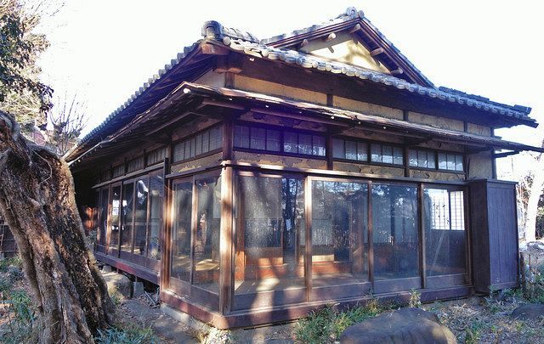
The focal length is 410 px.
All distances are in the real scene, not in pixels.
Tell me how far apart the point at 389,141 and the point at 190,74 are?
387 centimetres

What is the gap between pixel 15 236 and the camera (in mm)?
4344

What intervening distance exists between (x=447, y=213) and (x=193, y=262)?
511 centimetres

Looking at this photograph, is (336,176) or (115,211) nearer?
(336,176)

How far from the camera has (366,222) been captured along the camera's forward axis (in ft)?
23.0

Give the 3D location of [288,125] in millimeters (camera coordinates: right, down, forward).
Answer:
(266, -751, 6520)

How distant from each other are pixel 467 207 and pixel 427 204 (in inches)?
46.1

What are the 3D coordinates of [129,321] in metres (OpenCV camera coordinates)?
(-2.16, 2.27, 6.15)

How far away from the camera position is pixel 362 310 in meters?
6.41

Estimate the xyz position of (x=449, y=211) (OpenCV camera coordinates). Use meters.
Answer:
(3.58, 0.81, 8.20)

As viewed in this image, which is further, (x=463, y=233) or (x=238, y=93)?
(x=463, y=233)

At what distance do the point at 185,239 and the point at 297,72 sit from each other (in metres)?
3.42

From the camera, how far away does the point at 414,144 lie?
7836 mm

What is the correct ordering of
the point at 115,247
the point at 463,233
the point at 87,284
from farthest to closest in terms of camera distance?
the point at 115,247 > the point at 463,233 > the point at 87,284

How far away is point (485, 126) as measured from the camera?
9.53 metres

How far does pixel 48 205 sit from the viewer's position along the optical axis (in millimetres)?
4707

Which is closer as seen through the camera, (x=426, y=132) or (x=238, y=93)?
(x=238, y=93)

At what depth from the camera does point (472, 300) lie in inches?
318

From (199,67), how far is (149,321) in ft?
13.8

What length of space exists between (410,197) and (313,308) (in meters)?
3.00

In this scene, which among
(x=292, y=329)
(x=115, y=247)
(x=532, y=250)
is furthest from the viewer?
(x=532, y=250)

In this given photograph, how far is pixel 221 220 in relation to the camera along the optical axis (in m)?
5.73

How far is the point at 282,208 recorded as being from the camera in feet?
20.3
